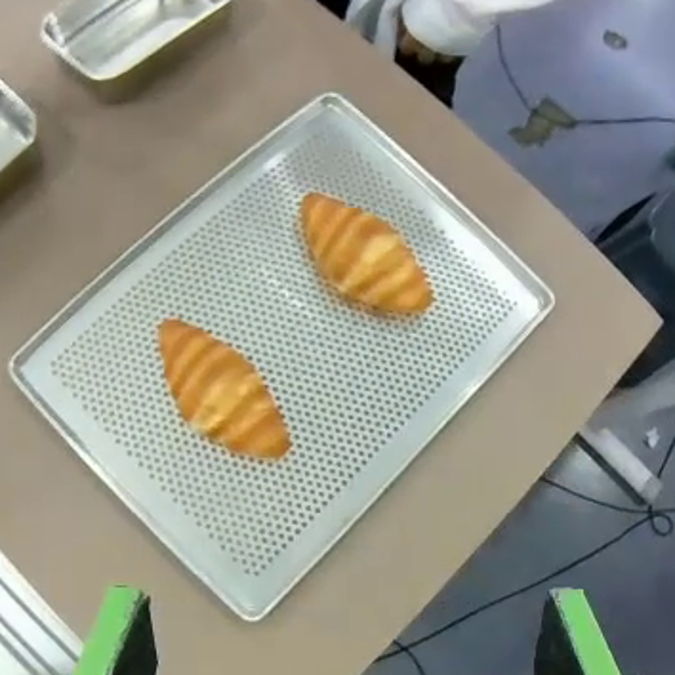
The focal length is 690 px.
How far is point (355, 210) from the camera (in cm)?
59.0
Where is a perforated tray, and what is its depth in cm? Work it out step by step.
Position in the image: (386, 393)
Endpoints: (157, 227), (407, 465)
Apparent span = √((407 − 157)² + (465 − 227)²) = 345 px
Real span ≈ 31.1 cm
Distance from the camera = focal length × real span / apparent span = 690 × 31.1 / 345 = 62.2 cm
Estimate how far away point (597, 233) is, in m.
1.666
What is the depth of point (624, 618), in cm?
150.5
